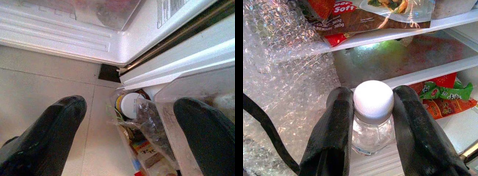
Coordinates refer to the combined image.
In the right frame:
1. So how much further back is the surface at x=253, y=67 than the surface at x=350, y=96, then, in centimetres?
Approximately 7.3 centimeters
2. At what distance from the camera does the surface at x=423, y=111 appear, in centimetres?
Approximately 6.8 centimeters
3. How far off is the surface at x=410, y=19 from whoever took this picture, in centimetres?
Approximately 23.3 centimeters
4. does the surface at x=420, y=15 exceed 53 centimeters in distance from the camera
True or false?
False
5. Check: the surface at x=252, y=153 nearer than 41 centimeters to camera? True or false?
True
6. Depth estimate for the surface at x=416, y=111, please. In centimetres, please.
Approximately 6.8 centimeters
